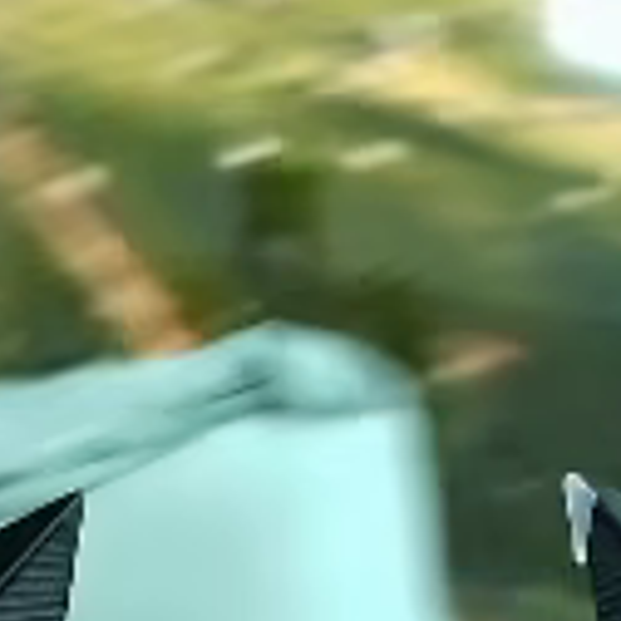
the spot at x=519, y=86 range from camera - 34.0 cm
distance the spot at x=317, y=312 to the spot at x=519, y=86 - 8.7 cm
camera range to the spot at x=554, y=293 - 34.6 cm
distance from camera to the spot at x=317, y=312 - 34.2 cm
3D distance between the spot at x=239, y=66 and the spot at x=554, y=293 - 11.2 cm
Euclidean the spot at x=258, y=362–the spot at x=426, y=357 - 4.9 cm
